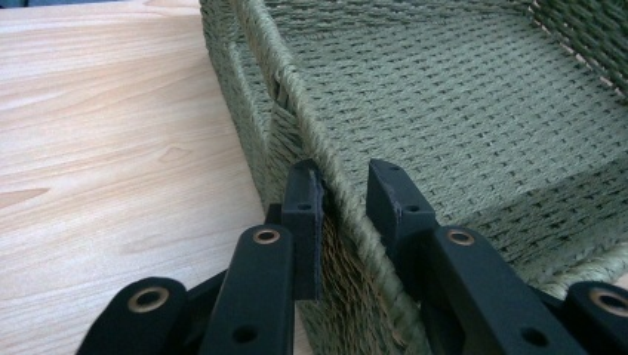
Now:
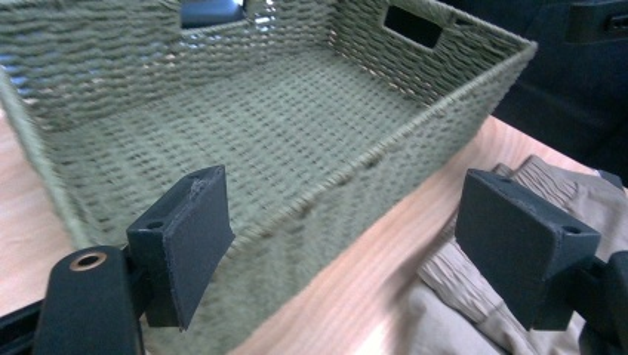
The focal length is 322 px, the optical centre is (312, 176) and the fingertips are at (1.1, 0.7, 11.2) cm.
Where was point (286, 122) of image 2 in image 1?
[466, 94]
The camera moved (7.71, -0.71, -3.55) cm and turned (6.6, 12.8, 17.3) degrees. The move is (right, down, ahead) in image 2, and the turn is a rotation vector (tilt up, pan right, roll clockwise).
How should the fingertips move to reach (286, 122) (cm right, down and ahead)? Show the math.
In image 1: (466, 94)
Lens distortion: small
Without the rotation = (466, 94) rotated by (-6.6, -12.8, -17.3) degrees = (361, 109)
Disparity in x = 361 - 286 = 75 px
Pixels from centre = 361 - 312 = 49 px
Depth = (focal length * move right - pixels from centre * move ahead) / disparity = (322 * 7.71 - 49 * (-3.55)) / 75 = (2482.62 - (-173.95)) / 75 = 2656.57 / 75 = 35.4 cm
Right of the camera = (x - centre x) * depth / focal length = (286 - 312) * 35.4 / 322 = -2.9 cm
Down from the camera = (y - centre y) * depth / focal length = (122 - 176) * 35.4 / 322 = -5.9 cm
From the fingertips = (right, down, depth) - fingertips = (-2.9, -5.9, 35.4) - (1.1, 0.7, 11.2) = (-4.0, -6.6, 24.2) cm
Between the fingers? no
